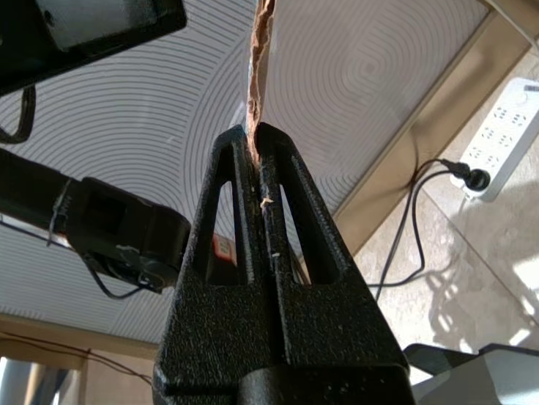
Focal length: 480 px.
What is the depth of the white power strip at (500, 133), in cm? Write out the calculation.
True size ~ 9.4 cm
Endpoints: (483, 122), (525, 150)
Size in pixels = sqrt((525 - 483)**2 + (150 - 122)**2) = 50 px
Distance from the camera = focal length * true size / size in pixels = 480 * 9.4 / 50 = 90.2 cm
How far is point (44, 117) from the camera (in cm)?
87.2
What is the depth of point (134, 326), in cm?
117.8
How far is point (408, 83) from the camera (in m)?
0.956
